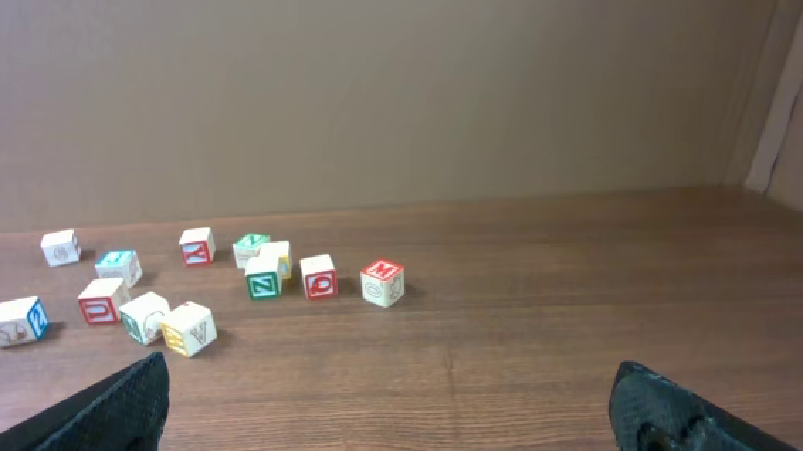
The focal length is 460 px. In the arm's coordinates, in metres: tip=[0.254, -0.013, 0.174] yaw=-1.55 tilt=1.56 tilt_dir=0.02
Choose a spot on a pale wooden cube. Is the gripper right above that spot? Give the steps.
Pale wooden cube: at (17, 322)
Going straight down, the gripper lands: below the image
Error right in the image ≈ -0.329 m
Error up in the image ≈ 0.241 m
Image right, in the arm's axes = (cos(yaw), sin(yaw)) = (cos(-1.55), sin(-1.55)) = (0.021, -1.000)
Image up, in the arm's axes = (-sin(yaw), cos(yaw)) = (1.000, 0.021)
Move = error right · image right + error up · image up = -0.329 · (0.021, -1.000) + 0.241 · (1.000, 0.021) = (0.234, 0.334) m
Goal = tip + move = (0.254, -0.013) + (0.234, 0.334) = (0.488, 0.321) m
Distance to move = √(0.234² + 0.334²) = 0.408 m
Lined up (within 0.02 m)? 0.408 ≥ 0.02, so no
